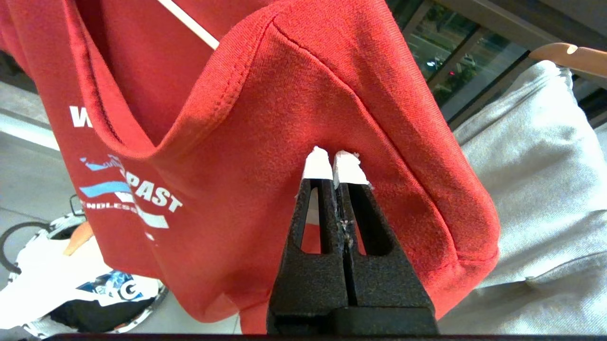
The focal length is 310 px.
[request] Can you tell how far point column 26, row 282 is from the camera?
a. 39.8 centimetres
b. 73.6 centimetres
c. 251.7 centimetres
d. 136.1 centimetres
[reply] b
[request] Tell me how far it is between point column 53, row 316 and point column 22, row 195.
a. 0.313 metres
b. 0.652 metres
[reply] b
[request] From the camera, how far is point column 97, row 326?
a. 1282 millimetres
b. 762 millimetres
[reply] b
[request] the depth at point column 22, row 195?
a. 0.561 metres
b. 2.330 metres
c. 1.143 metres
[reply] c
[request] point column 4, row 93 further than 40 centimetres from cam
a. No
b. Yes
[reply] b
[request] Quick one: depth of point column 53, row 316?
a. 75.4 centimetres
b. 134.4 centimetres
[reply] a
